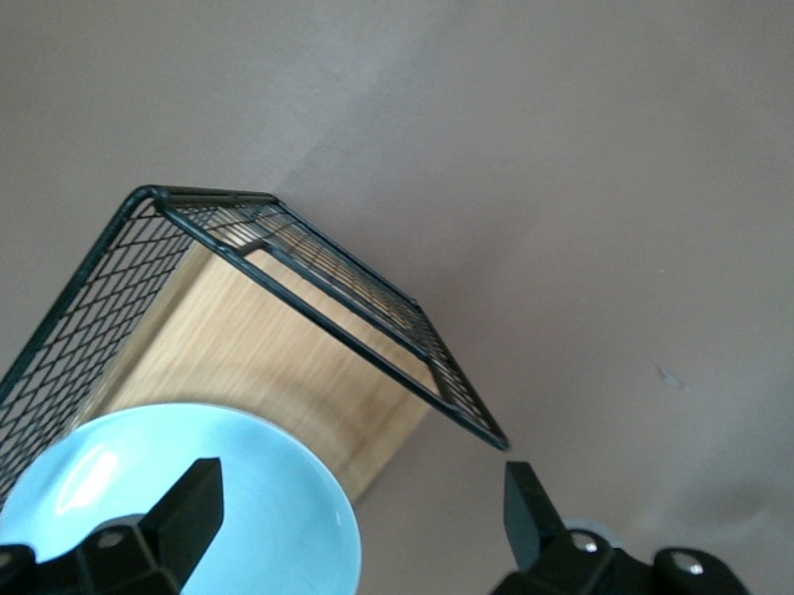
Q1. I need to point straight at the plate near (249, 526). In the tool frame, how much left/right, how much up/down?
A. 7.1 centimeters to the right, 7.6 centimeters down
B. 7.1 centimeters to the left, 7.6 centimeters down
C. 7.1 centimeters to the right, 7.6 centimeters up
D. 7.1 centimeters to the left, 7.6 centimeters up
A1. B. 7.1 centimeters to the left, 7.6 centimeters down

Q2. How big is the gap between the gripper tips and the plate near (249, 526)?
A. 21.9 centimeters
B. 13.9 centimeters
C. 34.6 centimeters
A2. B. 13.9 centimeters

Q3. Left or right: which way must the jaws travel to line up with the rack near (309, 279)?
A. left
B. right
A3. A. left

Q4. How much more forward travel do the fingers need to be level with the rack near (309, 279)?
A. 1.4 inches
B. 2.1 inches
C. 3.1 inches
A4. B. 2.1 inches

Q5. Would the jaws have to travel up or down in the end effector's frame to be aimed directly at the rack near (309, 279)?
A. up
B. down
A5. A. up

